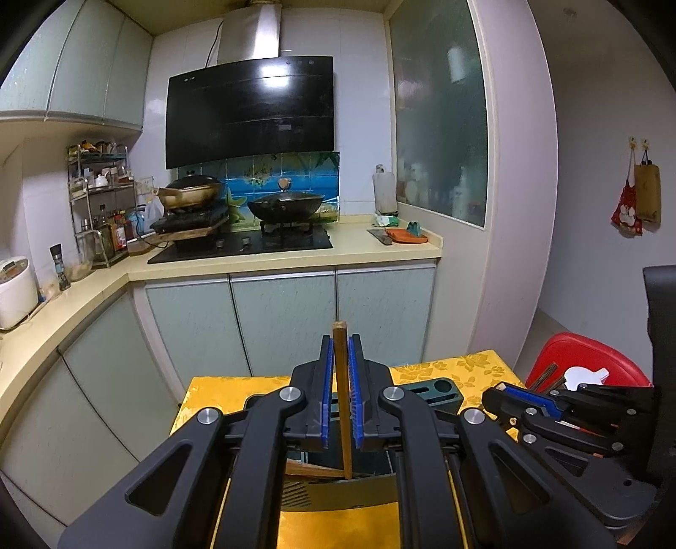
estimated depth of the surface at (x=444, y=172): 83.5 cm
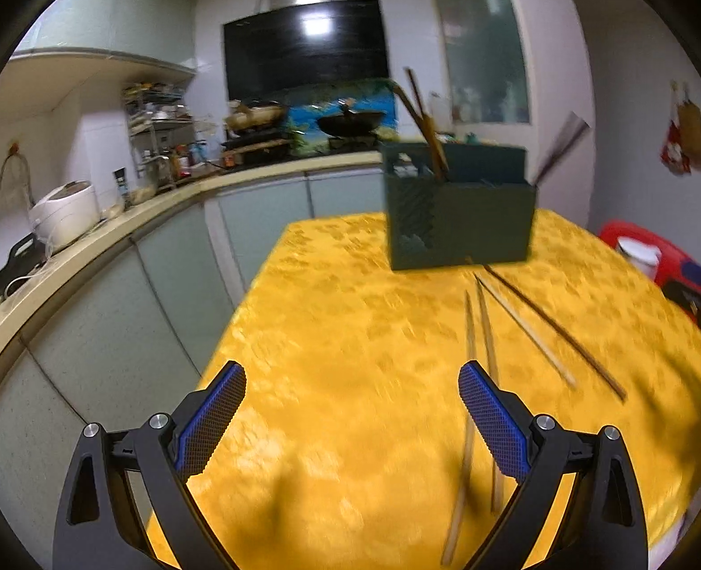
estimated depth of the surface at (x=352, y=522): 11.3 cm
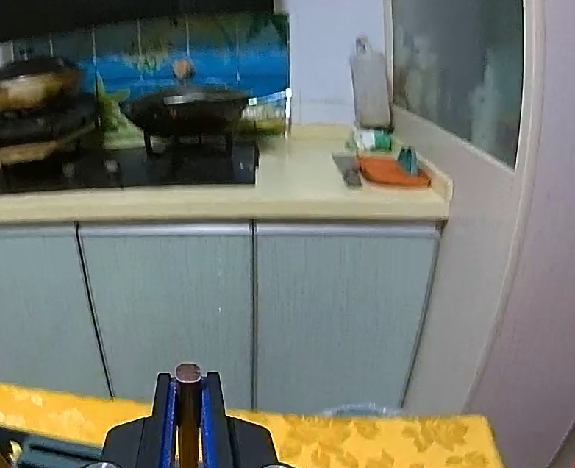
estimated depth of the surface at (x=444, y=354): 85.5 cm
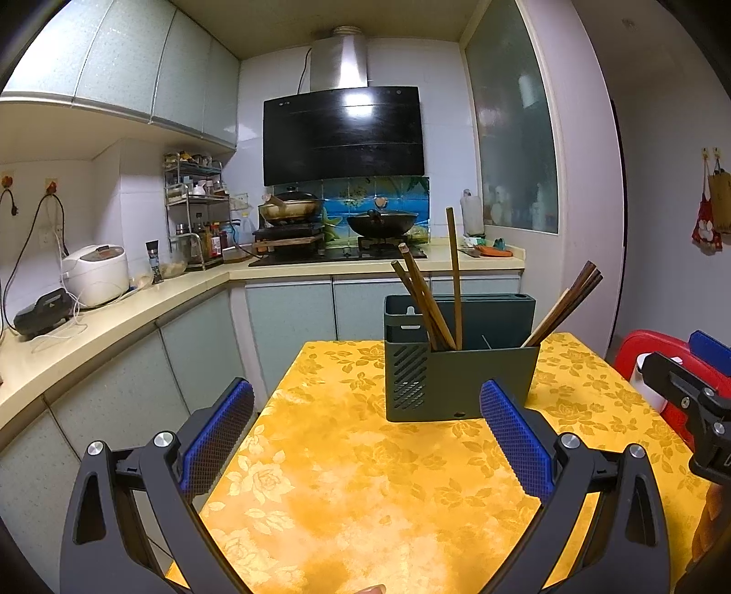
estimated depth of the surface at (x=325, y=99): 118.8 cm
